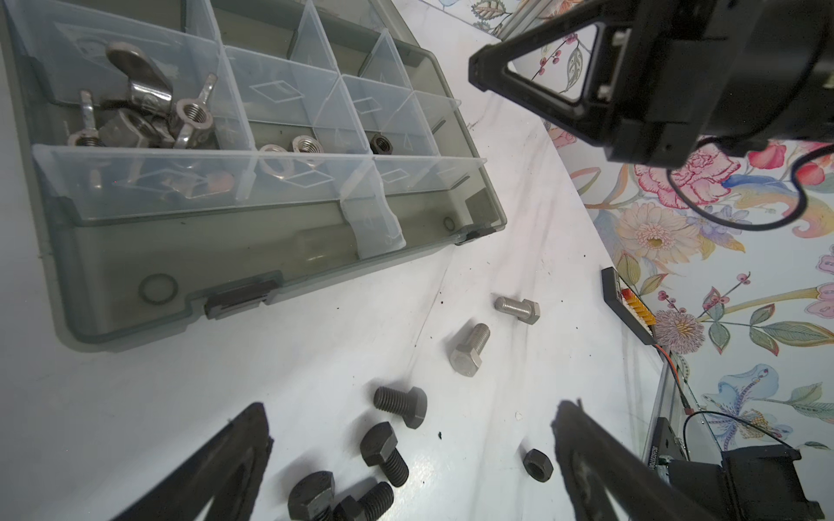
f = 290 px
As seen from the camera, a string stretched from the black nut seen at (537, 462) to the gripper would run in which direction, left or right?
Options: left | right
left
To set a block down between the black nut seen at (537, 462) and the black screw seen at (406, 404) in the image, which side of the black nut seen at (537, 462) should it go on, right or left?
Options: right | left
left
